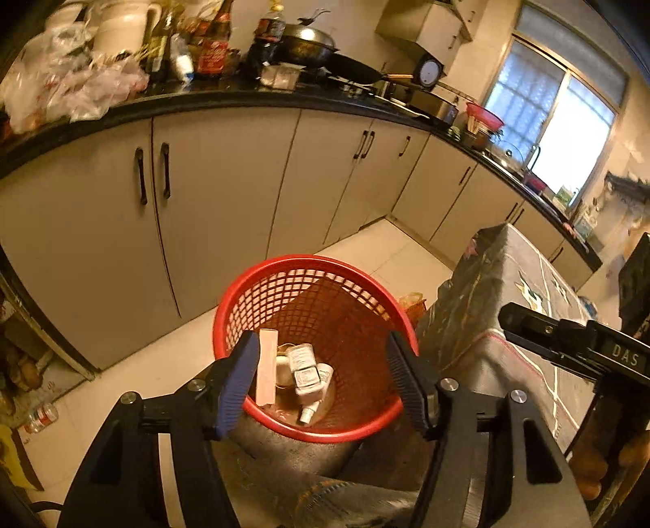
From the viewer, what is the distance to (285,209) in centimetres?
84.3

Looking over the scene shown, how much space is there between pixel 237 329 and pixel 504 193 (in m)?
1.586

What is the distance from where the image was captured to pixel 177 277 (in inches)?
25.44

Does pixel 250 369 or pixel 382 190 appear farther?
pixel 382 190

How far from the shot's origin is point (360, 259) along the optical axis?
140.3 centimetres

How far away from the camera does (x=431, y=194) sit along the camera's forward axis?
151.2 centimetres

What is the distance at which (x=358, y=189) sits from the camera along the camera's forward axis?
3.766 ft

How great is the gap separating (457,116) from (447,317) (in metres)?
1.637

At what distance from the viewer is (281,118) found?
54.6 centimetres

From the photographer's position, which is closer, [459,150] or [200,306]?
[200,306]

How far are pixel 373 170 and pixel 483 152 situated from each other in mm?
1167

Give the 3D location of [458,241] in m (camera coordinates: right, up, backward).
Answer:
(0.919, 0.188, -1.515)

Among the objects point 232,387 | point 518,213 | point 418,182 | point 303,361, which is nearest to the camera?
point 232,387

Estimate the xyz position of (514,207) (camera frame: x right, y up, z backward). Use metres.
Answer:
(1.165, 0.375, -1.150)

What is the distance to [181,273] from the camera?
25.58 inches

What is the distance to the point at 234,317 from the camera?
0.806ft

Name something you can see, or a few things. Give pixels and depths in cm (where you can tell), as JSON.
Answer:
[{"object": "white tube", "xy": [312, 408]}, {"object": "red mesh basket", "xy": [244, 293]}, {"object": "dark countertop", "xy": [228, 96], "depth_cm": 39.4}, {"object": "grey patterned cloth", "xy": [508, 284], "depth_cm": 28.7}, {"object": "pale pink box", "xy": [267, 368], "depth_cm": 27.9}]

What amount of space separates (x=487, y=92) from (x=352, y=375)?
2296mm
